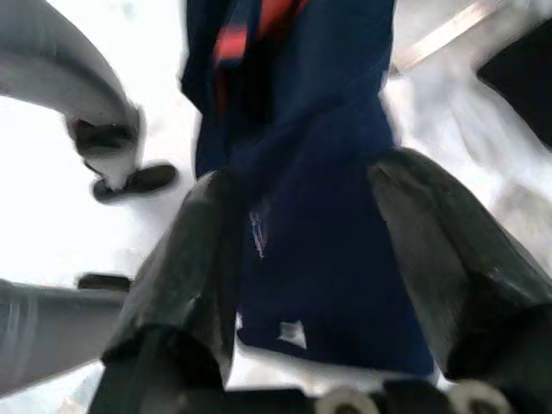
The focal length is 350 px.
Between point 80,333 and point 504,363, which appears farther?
point 80,333

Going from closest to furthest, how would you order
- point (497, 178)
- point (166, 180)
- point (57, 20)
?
point (57, 20)
point (166, 180)
point (497, 178)

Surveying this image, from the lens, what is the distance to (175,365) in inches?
2.52

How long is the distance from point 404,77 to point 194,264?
1.049 meters

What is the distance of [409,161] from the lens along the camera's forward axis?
0.084 meters

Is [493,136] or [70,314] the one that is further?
[493,136]

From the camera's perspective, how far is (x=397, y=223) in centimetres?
8.0

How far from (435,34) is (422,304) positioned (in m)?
1.170

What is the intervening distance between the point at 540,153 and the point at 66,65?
114.5 cm

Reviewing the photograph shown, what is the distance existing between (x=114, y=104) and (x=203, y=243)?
1.307 ft

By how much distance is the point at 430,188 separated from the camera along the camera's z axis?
75 millimetres

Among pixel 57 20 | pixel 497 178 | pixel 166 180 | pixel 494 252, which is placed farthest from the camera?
pixel 497 178

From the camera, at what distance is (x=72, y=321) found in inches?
12.24

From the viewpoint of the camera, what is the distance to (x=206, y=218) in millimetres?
70

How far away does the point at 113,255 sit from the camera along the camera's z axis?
2.542 ft

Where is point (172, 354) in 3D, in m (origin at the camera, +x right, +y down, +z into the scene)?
(-0.020, 0.028, 0.064)

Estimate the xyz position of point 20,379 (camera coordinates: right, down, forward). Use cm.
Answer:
(-20.5, 14.2, 27.5)

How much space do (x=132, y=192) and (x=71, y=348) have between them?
1.684 feet

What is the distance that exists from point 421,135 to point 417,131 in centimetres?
1.6

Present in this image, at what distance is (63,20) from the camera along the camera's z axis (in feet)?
1.005

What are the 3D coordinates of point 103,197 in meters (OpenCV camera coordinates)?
(-0.390, -0.011, 0.775)

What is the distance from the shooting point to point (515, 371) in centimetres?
6.0

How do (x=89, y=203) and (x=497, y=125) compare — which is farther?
(x=497, y=125)
